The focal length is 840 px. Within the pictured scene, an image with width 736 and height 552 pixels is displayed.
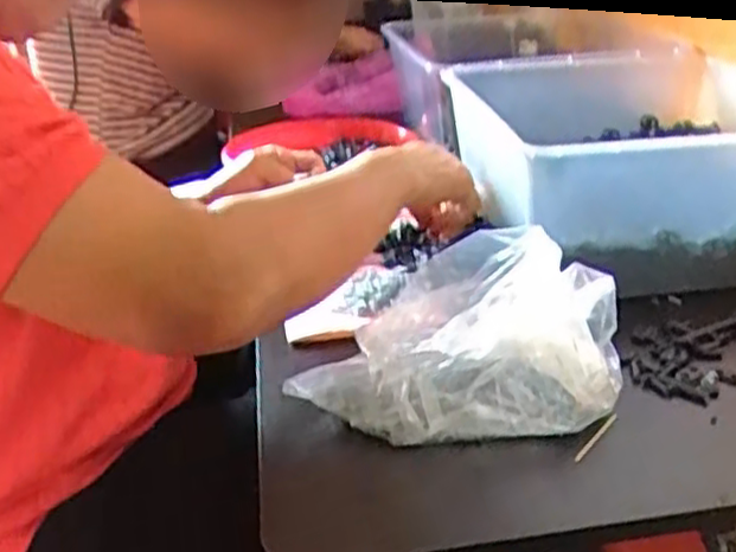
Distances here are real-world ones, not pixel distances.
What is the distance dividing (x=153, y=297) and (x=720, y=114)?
624 millimetres

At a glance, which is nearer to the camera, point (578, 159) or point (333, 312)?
point (578, 159)

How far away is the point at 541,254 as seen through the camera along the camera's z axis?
55.1 cm

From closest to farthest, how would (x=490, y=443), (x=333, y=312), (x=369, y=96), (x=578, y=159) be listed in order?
(x=490, y=443), (x=578, y=159), (x=333, y=312), (x=369, y=96)

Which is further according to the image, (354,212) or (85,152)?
(354,212)

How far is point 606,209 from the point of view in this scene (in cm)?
65.1

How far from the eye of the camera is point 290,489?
54.6 cm

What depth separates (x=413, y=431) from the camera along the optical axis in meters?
0.540

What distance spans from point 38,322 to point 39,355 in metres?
0.033

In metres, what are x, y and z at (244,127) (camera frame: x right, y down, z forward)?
(-0.176, -0.213, 1.210)

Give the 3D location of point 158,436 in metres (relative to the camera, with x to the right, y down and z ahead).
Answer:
(-0.184, 0.141, 0.746)

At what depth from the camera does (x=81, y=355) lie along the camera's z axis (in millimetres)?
633

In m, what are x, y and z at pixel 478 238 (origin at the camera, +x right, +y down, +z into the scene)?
(0.083, -0.028, 0.626)

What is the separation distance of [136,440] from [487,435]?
1.159ft

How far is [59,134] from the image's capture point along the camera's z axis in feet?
1.936

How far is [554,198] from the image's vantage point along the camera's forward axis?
62.6cm

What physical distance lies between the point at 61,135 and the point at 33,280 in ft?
0.342

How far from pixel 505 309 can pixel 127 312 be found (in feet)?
0.885

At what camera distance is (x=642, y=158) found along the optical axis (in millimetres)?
622

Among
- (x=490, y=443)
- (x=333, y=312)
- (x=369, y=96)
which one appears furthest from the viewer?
(x=369, y=96)

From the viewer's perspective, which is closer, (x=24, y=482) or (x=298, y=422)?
(x=298, y=422)

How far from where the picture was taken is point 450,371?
510 millimetres

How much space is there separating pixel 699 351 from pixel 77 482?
507 mm
